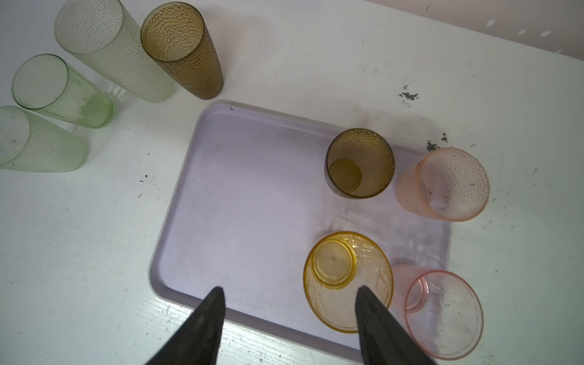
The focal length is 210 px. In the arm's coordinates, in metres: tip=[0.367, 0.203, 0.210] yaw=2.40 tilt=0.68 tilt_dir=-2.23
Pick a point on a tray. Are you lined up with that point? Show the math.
Tray: at (252, 205)
Going straight down, the gripper lands at: (298, 249)
Error right in the image ≈ -0.066 m
Error up in the image ≈ 0.057 m
Image right, in the arm's axes = (cos(yaw), sin(yaw)) = (cos(2.40), sin(2.40)) = (-0.737, 0.675)
Image up, in the arm's axes = (-sin(yaw), cos(yaw)) = (-0.675, -0.737)
Move = error right * image right + error up * image up = -0.066 * (-0.737, 0.675) + 0.057 * (-0.675, -0.737) = (0.010, -0.087) m
Target = tip + move = (0.367, 0.203) + (0.010, -0.087) = (0.377, 0.116) m
Distance to move = sqrt(0.010^2 + (-0.087)^2) = 0.088 m
Lined up (within 0.02 m)? 0.088 >= 0.02, so no
